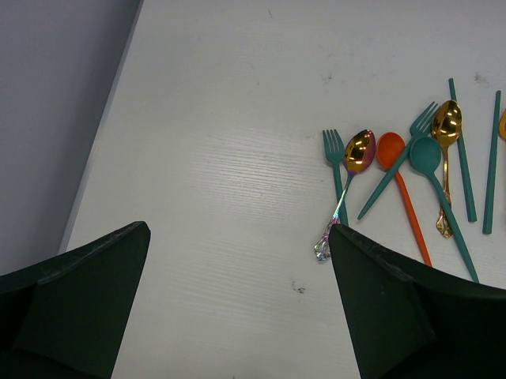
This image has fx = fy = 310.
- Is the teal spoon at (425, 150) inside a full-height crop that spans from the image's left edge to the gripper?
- No.
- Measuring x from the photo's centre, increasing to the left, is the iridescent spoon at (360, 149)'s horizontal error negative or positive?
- Negative.
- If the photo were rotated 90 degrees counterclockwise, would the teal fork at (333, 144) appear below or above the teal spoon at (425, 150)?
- Below.
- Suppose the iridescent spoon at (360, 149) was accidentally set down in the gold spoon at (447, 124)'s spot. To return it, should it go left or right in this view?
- Left.
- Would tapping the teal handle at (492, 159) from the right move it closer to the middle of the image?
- Yes.
